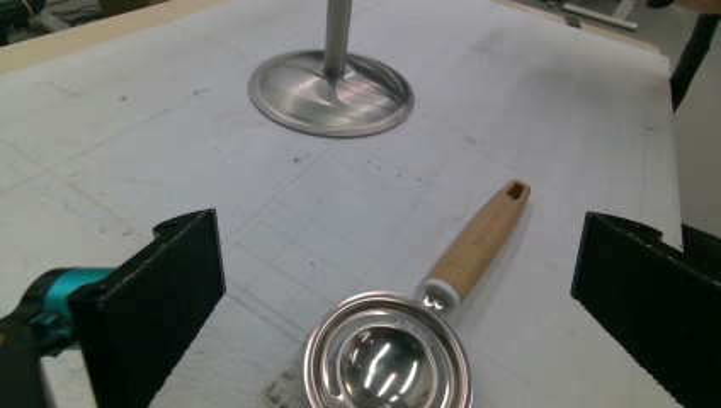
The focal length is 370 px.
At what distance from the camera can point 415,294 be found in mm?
202

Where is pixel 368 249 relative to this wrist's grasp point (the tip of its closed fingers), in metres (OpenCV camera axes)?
(-0.005, 0.019, 0.106)

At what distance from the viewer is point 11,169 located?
22.7 cm

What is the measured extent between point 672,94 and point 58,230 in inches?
25.13

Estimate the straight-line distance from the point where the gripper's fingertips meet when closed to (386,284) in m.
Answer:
0.098

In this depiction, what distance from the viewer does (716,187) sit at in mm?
1345

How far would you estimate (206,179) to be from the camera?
24.2 cm

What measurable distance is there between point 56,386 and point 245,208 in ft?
0.391

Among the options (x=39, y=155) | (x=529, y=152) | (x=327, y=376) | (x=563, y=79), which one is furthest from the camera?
(x=563, y=79)

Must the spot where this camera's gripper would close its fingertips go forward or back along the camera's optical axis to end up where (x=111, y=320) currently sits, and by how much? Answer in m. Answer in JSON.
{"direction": "back", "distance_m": 0.058}

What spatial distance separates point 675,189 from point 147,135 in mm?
416

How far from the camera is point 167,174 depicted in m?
0.240

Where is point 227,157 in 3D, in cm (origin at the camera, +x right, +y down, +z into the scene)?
(-9.4, -3.3, 25.8)

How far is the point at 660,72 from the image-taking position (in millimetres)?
470

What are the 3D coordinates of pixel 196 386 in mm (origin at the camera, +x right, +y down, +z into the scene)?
(-70, 78, 157)

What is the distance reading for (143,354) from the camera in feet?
0.207

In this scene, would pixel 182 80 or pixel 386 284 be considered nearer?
pixel 386 284

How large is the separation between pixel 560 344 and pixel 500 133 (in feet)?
0.620

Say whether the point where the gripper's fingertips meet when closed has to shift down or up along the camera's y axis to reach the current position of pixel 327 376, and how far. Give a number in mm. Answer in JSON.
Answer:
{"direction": "down", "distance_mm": 69}

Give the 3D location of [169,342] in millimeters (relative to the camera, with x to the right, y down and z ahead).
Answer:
(-37, 27, 71)

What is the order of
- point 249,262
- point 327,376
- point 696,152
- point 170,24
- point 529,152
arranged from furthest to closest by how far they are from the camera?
point 696,152 → point 170,24 → point 529,152 → point 249,262 → point 327,376

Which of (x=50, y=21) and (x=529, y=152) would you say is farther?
(x=50, y=21)

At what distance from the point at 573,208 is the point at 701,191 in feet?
5.085

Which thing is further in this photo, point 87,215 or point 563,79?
point 563,79

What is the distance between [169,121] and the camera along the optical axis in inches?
10.93

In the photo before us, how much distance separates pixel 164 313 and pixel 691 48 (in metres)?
0.611

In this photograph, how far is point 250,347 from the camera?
17.1 cm
